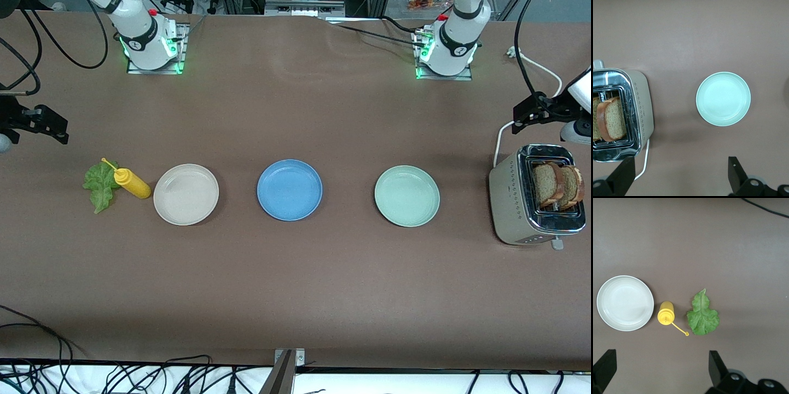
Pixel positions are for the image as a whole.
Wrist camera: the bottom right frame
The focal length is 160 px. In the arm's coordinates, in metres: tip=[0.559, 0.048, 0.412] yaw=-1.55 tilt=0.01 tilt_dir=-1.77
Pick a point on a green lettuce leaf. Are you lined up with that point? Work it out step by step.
Green lettuce leaf: pixel (703, 316)
Going straight down, the gripper lands at: (668, 299)
Offset right in the picture ≈ 0.124 m
Offset up in the picture ≈ -0.064 m
Picture right, in the arm's axes = (cos(yaw), sin(yaw)) = (cos(-1.55), sin(-1.55)) = (0.021, -1.000)
Picture up, in the arm's axes = (-sin(yaw), cos(yaw)) = (1.000, 0.021)
Move = offset right × picture right + offset up × picture up = 0.124 × (0.021, -1.000) + (-0.064) × (1.000, 0.021) = (-0.061, -0.125) m
Goal = tip + move = (0.559, 0.048) + (-0.061, -0.125) = (0.498, -0.077) m
Distance to move = √((-0.061)² + (-0.125)²) = 0.139 m
Lined up (within 0.02 m)? 0.139 ≥ 0.02, so no
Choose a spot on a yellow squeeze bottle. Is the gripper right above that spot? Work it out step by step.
Yellow squeeze bottle: pixel (666, 313)
Going straight down, the gripper lands at: (668, 299)
Offset right in the picture ≈ -0.005 m
Offset up in the picture ≈ -0.017 m
Picture right, in the arm's axes = (cos(yaw), sin(yaw)) = (cos(-1.55), sin(-1.55)) = (0.021, -1.000)
Picture up, in the arm's axes = (-sin(yaw), cos(yaw)) = (1.000, 0.021)
Move = offset right × picture right + offset up × picture up = -0.005 × (0.021, -1.000) + (-0.017) × (1.000, 0.021) = (-0.017, 0.005) m
Goal = tip + move = (0.559, 0.048) + (-0.017, 0.005) = (0.542, 0.053) m
Distance to move = √((-0.017)² + 0.005²) = 0.018 m
Lined up (within 0.02 m)? 0.018 < 0.02, so yes
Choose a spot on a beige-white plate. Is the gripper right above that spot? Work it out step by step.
Beige-white plate: pixel (625, 302)
Going straight down, the gripper lands at: (668, 299)
Offset right in the picture ≈ -0.155 m
Offset up in the picture ≈ -0.008 m
Picture right, in the arm's axes = (cos(yaw), sin(yaw)) = (cos(-1.55), sin(-1.55)) = (0.021, -1.000)
Picture up, in the arm's axes = (-sin(yaw), cos(yaw)) = (1.000, 0.021)
Move = offset right × picture right + offset up × picture up = -0.155 × (0.021, -1.000) + (-0.008) × (1.000, 0.021) = (-0.011, 0.155) m
Goal = tip + move = (0.559, 0.048) + (-0.011, 0.155) = (0.548, 0.203) m
Distance to move = √((-0.011)² + 0.155²) = 0.155 m
Lined up (within 0.02 m)? 0.155 ≥ 0.02, so no
